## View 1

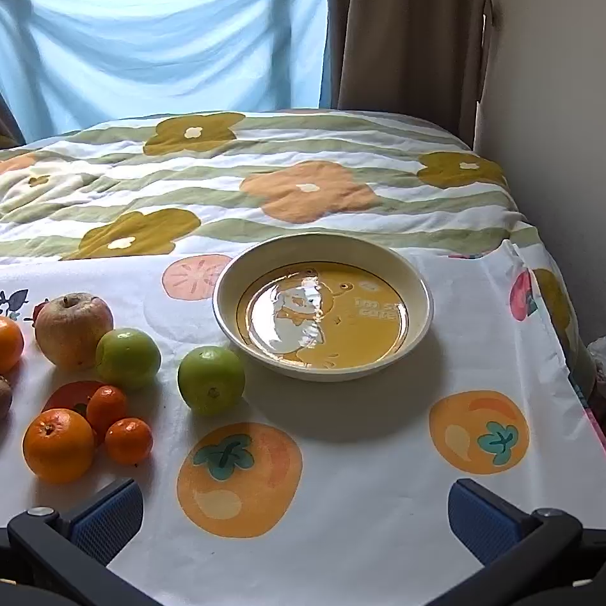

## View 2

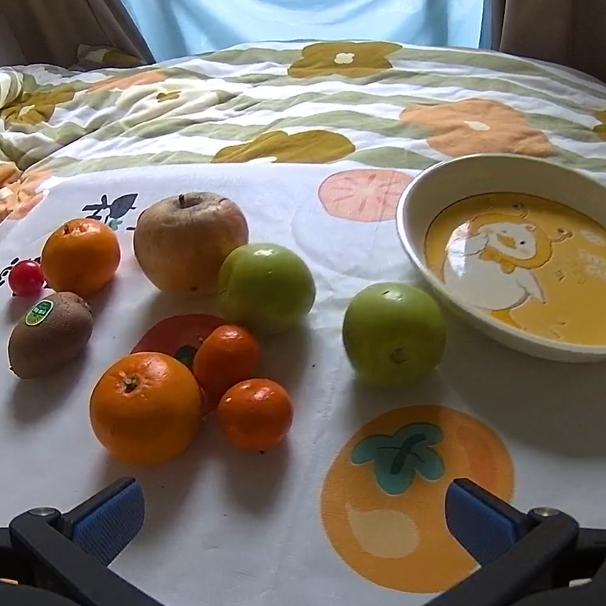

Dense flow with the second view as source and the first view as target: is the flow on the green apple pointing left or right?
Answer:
Left.
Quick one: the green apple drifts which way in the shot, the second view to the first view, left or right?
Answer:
Left.
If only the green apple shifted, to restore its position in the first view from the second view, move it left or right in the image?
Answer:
Left.
